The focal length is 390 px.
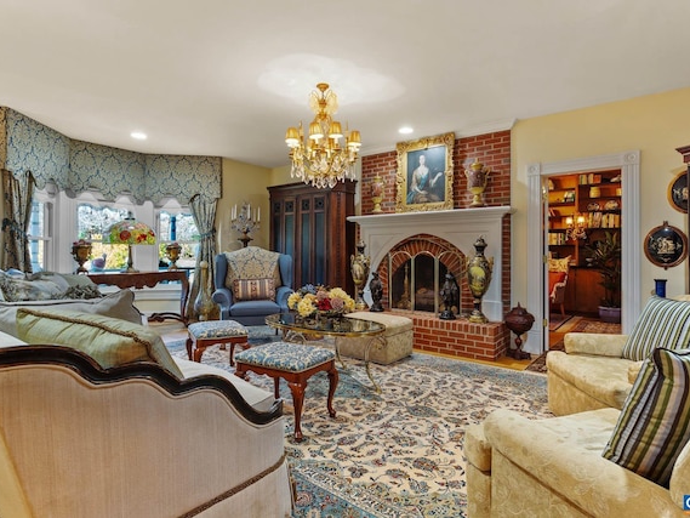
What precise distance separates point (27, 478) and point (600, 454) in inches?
56.5

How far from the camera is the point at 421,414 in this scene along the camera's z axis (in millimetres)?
2557

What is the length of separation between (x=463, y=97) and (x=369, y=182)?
6.63ft

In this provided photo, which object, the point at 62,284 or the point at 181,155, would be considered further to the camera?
the point at 181,155

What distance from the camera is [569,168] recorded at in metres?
3.92

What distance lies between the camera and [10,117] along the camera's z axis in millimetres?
3858

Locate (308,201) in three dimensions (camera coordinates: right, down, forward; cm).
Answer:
(-53, -83, 568)

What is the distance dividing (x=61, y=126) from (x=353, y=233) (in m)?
3.71

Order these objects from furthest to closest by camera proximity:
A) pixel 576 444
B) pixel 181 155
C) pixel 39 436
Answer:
1. pixel 181 155
2. pixel 576 444
3. pixel 39 436

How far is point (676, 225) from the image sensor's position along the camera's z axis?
3398 mm

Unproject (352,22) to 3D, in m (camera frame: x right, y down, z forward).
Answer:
(0.04, -1.44, 2.37)

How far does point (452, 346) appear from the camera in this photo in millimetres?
4157

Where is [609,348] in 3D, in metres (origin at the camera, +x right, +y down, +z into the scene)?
(1.72, 0.58, 2.53)

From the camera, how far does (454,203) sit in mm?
4647

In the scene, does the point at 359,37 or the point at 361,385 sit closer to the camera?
the point at 359,37

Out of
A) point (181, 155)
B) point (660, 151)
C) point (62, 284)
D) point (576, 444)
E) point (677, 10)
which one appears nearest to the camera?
point (576, 444)

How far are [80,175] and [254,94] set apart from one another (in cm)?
303

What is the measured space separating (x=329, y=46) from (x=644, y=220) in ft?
10.4

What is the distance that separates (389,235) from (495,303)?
1.54 meters

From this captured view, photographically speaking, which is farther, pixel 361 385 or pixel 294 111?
pixel 294 111

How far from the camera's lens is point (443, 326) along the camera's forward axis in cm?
424

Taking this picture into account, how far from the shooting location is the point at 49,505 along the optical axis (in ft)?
2.70

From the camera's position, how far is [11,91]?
134 inches
